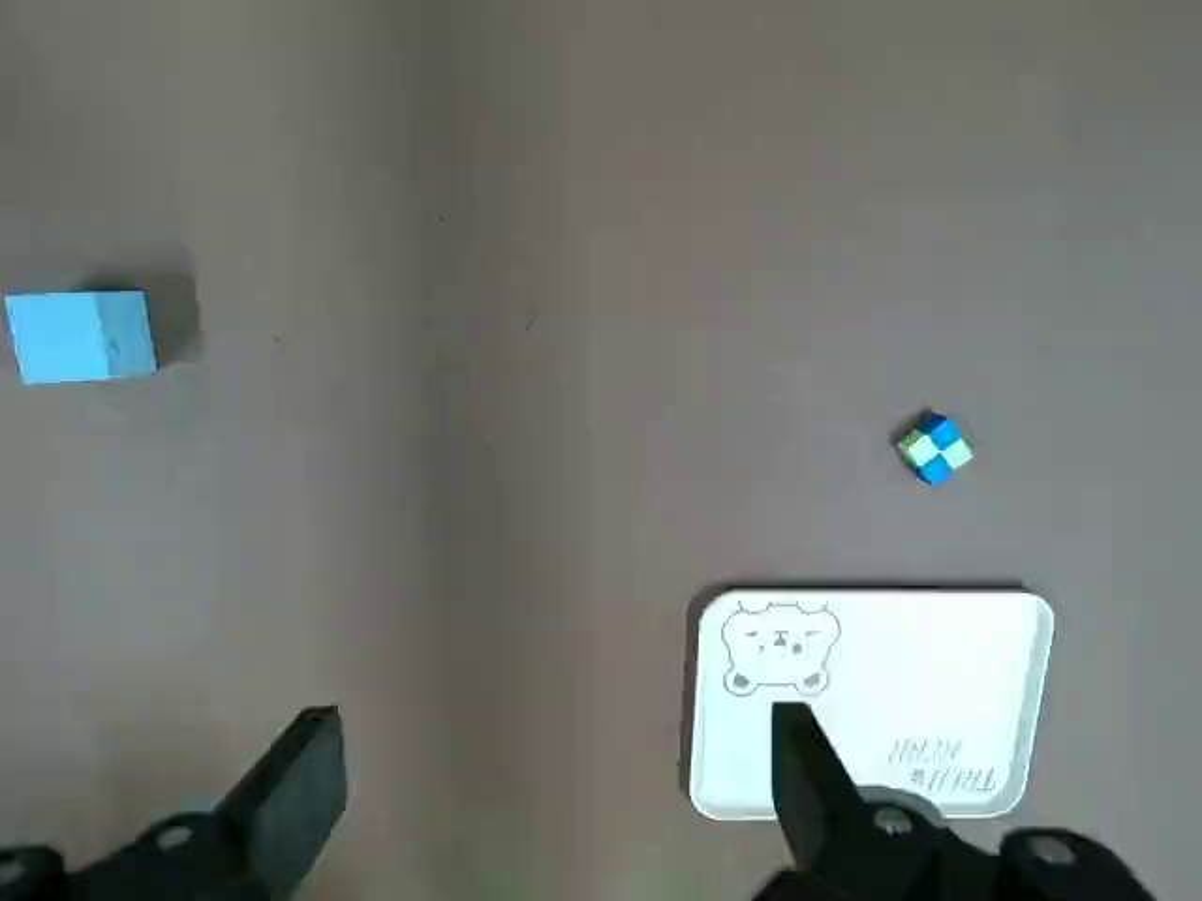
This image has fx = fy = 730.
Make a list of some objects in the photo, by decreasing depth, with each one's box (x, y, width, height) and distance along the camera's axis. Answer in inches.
white rectangular tray: [689, 588, 365, 232], 25.0 in
small checkered cube: [898, 413, 75, 73], 22.4 in
blue cube: [6, 291, 152, 94], 18.9 in

